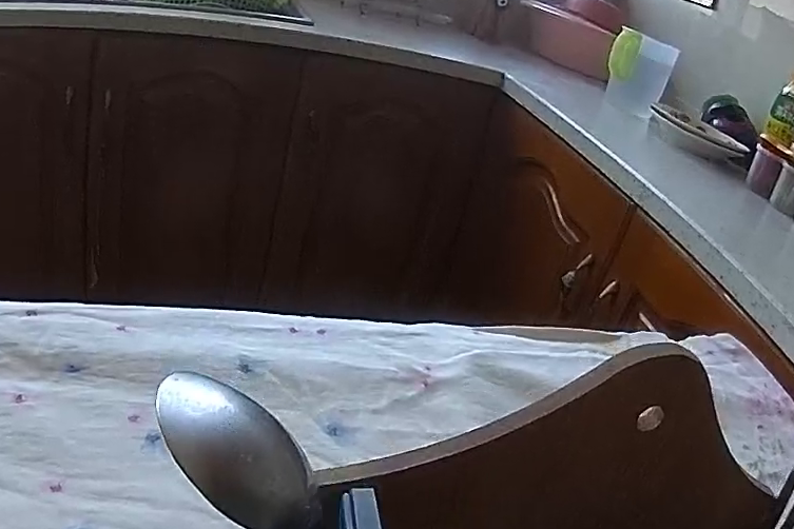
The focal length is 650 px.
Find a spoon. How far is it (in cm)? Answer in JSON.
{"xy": [221, 439], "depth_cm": 10.1}
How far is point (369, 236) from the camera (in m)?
1.209
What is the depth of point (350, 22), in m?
1.119
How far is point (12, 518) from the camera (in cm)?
24.0
